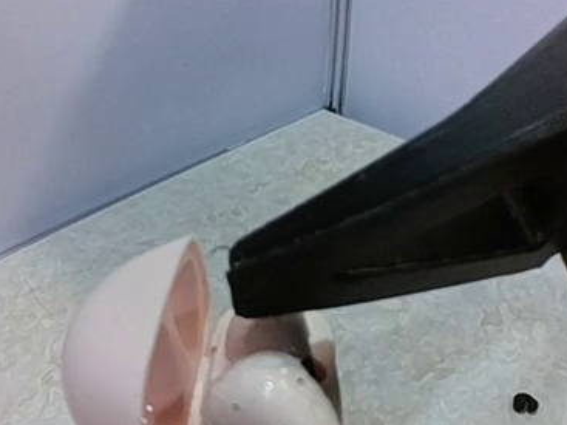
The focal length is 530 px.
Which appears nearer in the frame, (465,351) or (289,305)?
(289,305)

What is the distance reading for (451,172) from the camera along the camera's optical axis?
0.202 feet

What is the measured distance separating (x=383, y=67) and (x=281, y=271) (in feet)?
3.269

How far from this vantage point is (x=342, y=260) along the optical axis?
0.218 ft

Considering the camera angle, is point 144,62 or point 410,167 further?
point 144,62

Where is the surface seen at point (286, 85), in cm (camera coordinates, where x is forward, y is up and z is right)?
(96.7, 23.7, 0.7)

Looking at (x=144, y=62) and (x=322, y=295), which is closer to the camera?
(x=322, y=295)

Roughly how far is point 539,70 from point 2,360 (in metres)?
0.564

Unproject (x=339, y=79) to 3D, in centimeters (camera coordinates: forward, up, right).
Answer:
(107.3, 27.7, 11.7)

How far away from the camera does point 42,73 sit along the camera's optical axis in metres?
0.594

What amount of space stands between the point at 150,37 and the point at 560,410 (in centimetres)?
69.0

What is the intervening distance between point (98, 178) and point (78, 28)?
8.71 inches

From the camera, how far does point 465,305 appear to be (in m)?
0.594

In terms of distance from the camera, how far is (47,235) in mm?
677

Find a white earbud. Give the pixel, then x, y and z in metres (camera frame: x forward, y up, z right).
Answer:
[271, 422], at (0.055, -0.023, -0.001)

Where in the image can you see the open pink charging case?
(135, 370)

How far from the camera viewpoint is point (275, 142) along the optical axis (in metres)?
0.918

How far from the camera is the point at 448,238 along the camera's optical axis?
87 mm

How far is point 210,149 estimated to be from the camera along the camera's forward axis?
88.0 centimetres
